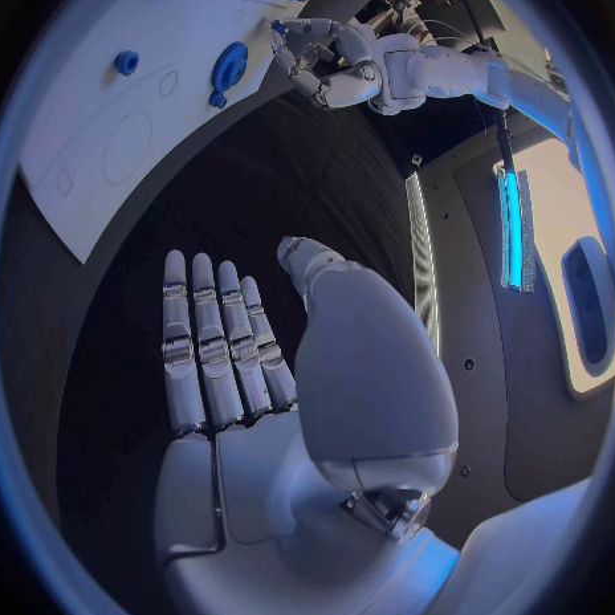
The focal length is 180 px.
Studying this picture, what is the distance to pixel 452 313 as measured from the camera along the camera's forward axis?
4.564 ft

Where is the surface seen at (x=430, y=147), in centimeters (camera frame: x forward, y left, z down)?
(196.3, -192.5, -200.1)

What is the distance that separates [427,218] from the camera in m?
1.969

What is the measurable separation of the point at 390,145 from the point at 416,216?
1.015 m

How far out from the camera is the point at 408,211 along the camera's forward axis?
89.64 inches

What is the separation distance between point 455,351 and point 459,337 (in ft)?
0.381

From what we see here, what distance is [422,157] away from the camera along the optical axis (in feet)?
6.963

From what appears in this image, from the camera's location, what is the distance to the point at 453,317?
1371mm

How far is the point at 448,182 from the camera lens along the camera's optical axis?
1749 mm

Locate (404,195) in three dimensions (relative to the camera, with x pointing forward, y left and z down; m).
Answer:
(2.284, -1.494, -1.373)

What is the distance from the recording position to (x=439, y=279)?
1618 millimetres

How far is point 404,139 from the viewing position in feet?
6.616

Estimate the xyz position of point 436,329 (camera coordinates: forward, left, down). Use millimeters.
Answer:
(1490, -1282, 176)

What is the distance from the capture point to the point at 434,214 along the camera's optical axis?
1882 mm
